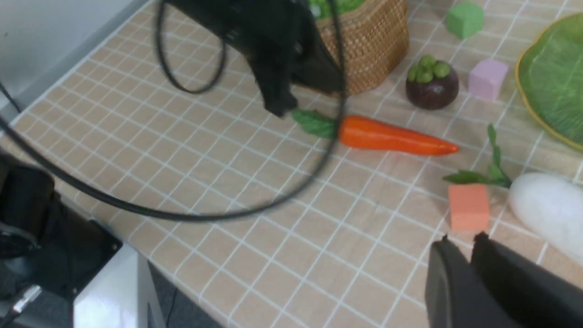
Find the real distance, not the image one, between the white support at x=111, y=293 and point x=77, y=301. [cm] Estimated: 4.7 centimetres.
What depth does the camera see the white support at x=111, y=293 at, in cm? Approximately 52.1 centimetres.
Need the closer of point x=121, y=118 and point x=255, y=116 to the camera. Point x=255, y=116 is closer to the camera.
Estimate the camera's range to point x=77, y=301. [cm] It's roughly 52.9 centimetres from the lens.
